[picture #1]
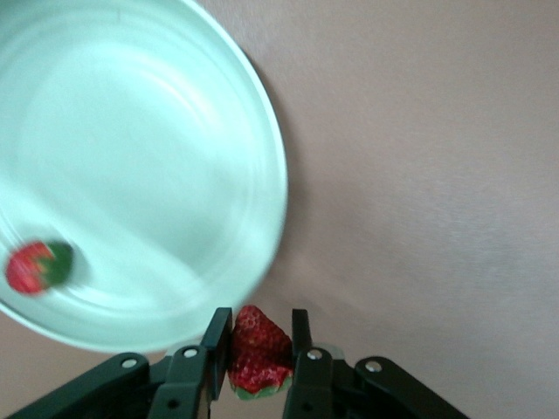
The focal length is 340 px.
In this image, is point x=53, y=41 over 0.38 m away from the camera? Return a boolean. False
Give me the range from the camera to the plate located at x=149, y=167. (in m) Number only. 0.184
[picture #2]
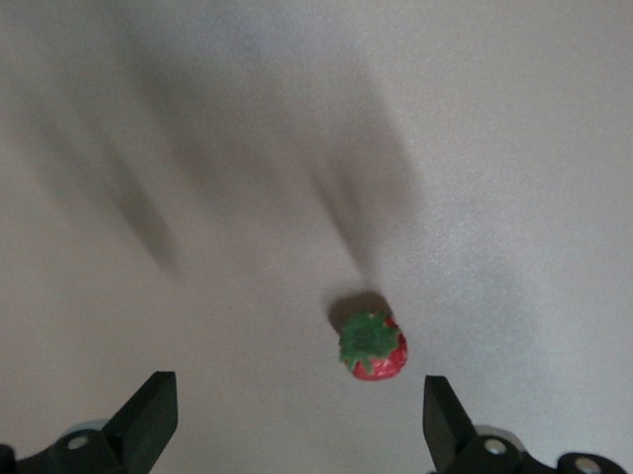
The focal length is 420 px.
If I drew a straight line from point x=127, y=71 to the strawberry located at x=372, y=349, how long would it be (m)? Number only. 0.157
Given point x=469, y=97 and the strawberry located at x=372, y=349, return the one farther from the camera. strawberry located at x=372, y=349
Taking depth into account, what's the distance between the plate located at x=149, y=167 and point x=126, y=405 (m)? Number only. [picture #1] 0.119
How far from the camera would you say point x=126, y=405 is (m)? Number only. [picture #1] 0.104
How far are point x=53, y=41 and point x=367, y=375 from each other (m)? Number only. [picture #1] 0.206
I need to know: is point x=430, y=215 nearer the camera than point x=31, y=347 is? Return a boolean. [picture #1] True
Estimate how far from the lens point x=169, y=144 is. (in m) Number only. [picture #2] 0.179
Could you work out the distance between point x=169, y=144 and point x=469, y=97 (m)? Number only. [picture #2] 0.125
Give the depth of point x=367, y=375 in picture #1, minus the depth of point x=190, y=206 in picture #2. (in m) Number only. -0.084
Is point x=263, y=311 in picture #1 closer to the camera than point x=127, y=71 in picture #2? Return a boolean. False
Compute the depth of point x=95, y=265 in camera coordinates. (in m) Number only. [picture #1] 0.202
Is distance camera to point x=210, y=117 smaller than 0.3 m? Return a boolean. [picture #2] True
